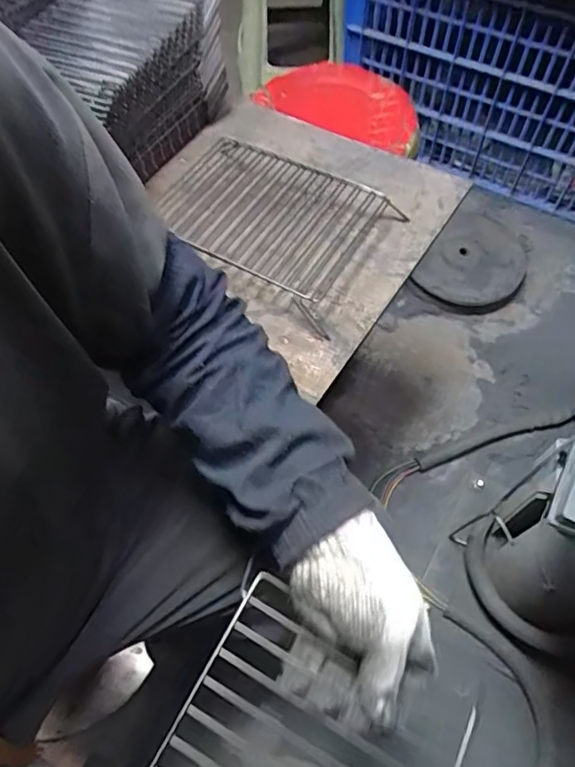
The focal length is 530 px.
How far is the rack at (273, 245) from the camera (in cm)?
68.1
